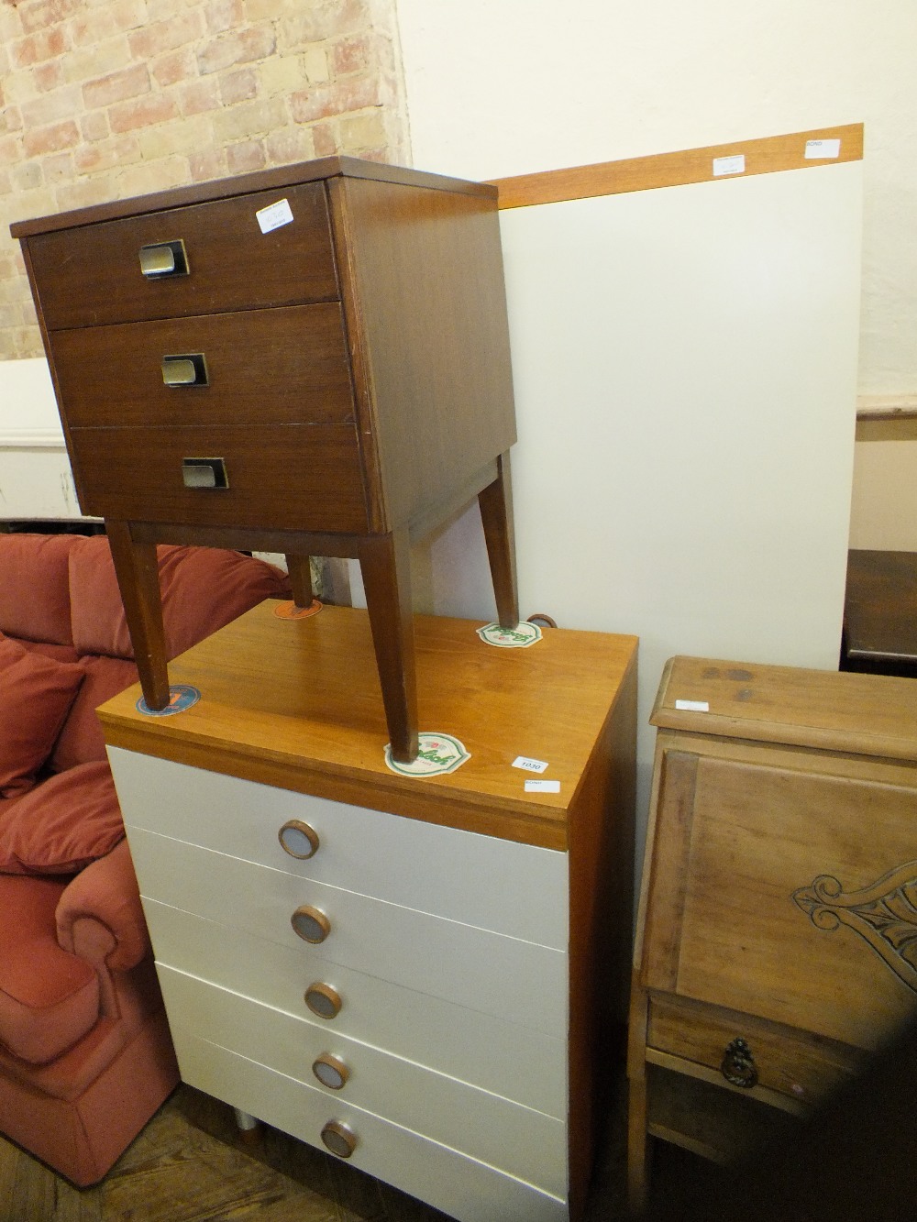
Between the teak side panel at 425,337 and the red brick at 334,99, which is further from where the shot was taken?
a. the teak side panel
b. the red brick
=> b.
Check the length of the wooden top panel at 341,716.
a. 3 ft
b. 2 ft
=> a.
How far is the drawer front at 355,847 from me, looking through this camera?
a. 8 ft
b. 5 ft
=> b.
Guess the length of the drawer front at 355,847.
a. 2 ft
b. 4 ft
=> a.
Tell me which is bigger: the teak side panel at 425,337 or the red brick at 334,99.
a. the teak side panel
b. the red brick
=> a.
